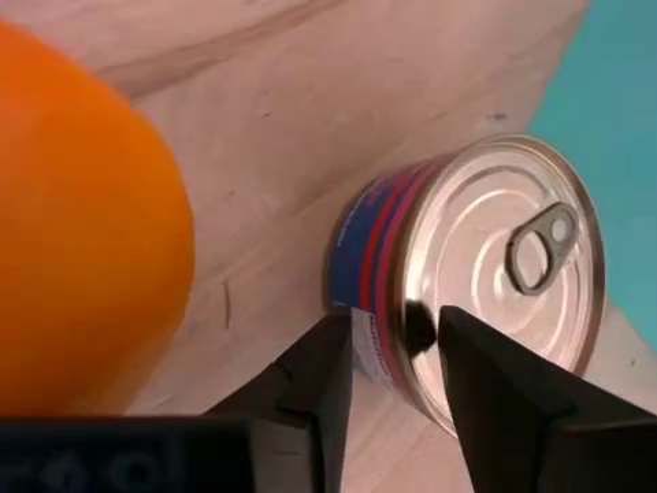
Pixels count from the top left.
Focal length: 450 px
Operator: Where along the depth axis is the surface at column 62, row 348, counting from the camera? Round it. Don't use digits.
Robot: ten centimetres
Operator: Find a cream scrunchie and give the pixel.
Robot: not in the image
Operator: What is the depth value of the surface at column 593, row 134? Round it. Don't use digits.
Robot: twenty centimetres
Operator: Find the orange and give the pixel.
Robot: column 34, row 206
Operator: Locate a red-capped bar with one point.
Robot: no red-capped bar in this image
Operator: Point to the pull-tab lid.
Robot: column 486, row 280
